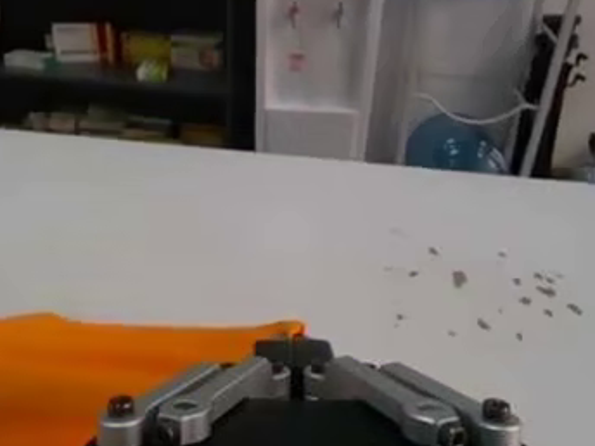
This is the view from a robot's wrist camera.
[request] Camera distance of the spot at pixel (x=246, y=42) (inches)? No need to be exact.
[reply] 63
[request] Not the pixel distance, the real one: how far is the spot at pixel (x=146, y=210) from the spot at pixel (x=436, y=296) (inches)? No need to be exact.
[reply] 9
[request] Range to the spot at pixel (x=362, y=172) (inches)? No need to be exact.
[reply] 20
